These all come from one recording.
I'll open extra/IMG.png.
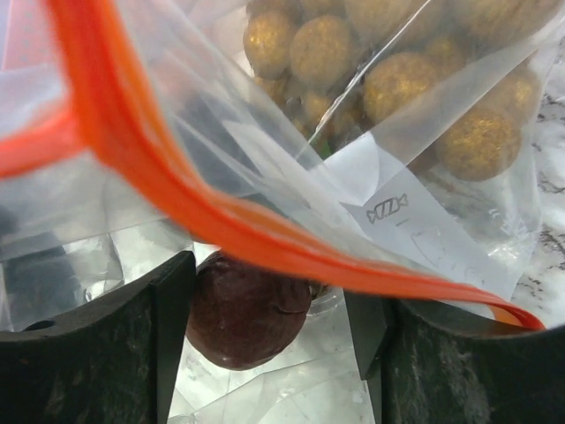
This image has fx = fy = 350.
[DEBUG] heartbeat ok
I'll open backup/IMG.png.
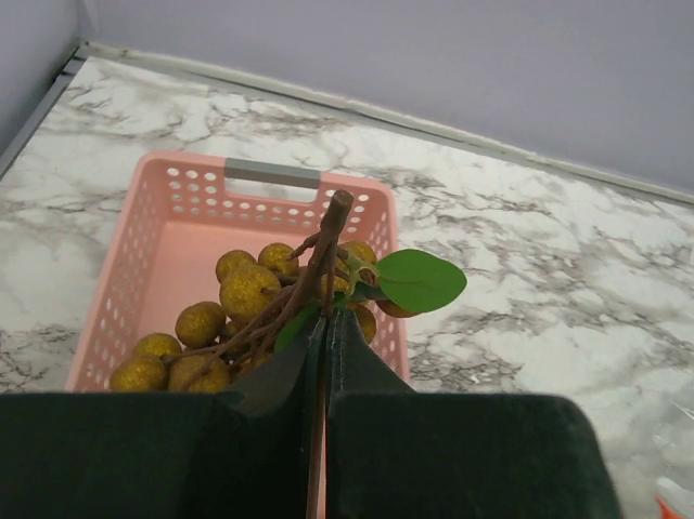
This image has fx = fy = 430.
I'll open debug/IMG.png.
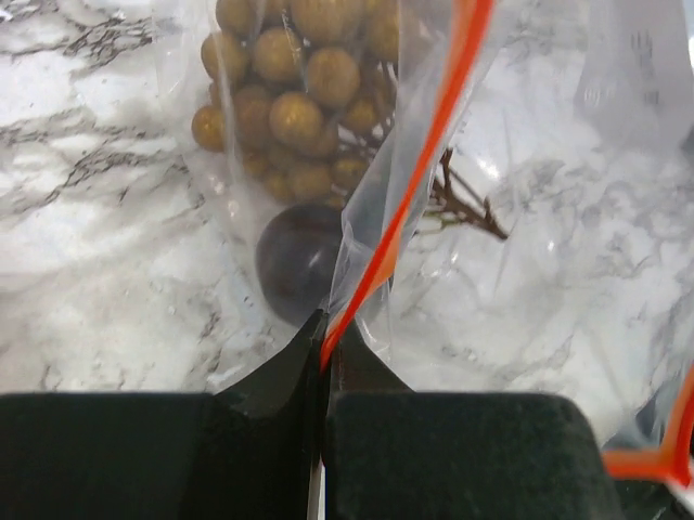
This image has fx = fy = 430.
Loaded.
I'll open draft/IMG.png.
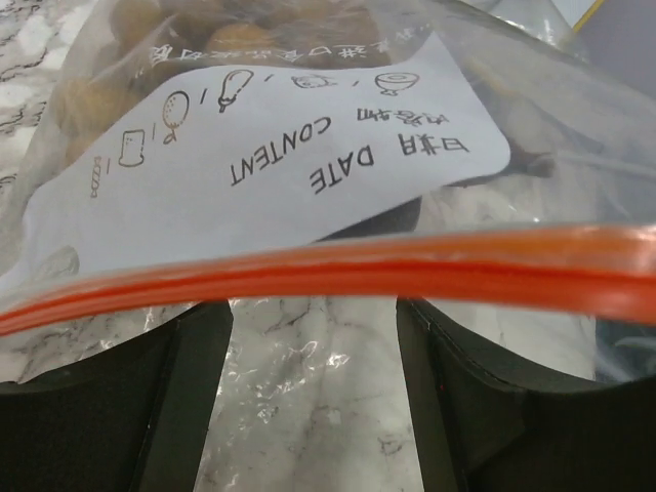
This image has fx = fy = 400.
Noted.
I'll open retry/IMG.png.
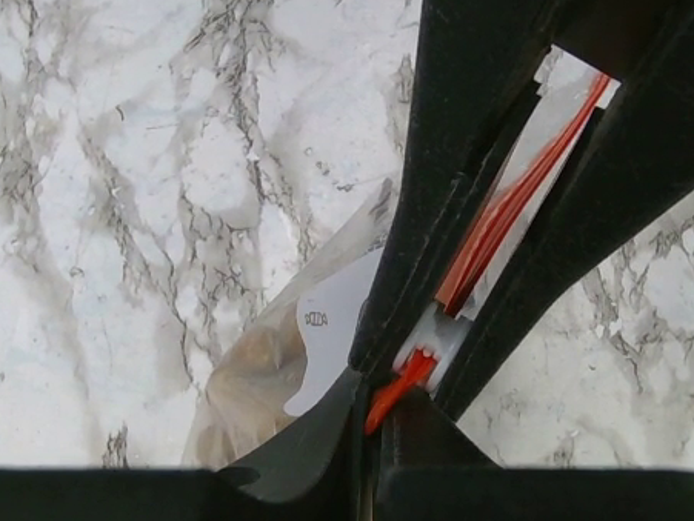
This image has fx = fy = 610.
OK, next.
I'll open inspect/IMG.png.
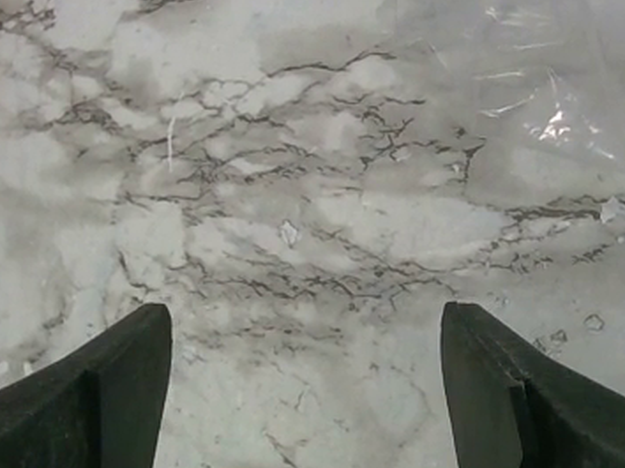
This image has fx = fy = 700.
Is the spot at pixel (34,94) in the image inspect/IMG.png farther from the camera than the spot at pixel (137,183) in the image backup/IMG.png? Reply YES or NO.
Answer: YES
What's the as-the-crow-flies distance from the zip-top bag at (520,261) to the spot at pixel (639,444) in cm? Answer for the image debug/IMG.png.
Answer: 17.4 cm
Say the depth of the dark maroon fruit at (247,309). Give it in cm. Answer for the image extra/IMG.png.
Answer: 12.8 cm
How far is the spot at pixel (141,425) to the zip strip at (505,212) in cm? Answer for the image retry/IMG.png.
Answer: 31.4 cm
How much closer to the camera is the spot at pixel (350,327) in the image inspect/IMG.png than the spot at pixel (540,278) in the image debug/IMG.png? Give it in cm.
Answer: 6.2 cm
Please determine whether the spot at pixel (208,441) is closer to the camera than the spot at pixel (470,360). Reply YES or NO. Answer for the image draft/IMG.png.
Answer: NO
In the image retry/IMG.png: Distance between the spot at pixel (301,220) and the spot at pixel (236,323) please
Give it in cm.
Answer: 7.8 cm
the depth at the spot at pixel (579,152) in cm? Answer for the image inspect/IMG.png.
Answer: 23.1 cm
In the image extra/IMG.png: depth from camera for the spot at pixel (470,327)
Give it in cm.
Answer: 6.7 cm
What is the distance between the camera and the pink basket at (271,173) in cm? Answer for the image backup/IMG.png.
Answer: 35.3 cm
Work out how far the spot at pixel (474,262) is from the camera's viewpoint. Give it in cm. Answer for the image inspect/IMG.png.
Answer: 24.4 cm
